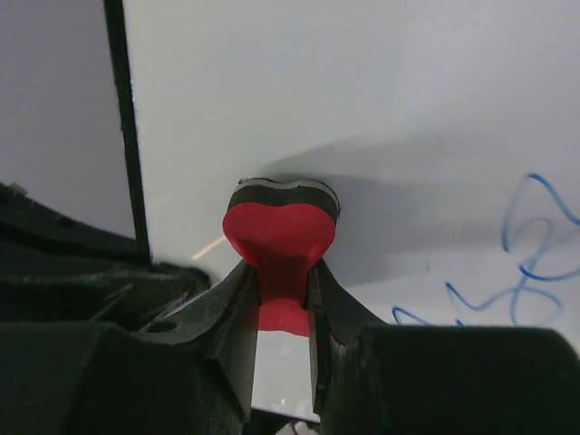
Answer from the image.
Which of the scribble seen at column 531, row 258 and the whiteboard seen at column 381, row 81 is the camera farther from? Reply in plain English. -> In this photo, of the scribble seen at column 531, row 258 and the whiteboard seen at column 381, row 81, the more distant one is the scribble.
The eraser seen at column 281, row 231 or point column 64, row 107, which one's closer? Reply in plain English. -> Point column 64, row 107 and the eraser seen at column 281, row 231 differ in depth, and the closer of them is the eraser seen at column 281, row 231.
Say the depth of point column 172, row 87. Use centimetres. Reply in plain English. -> Point column 172, row 87 lies at roughly 12.5 cm from the camera.
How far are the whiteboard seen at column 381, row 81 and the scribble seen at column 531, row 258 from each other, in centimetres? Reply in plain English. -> The segment joining the whiteboard seen at column 381, row 81 and the scribble seen at column 531, row 258 has a length of 10.3 cm.
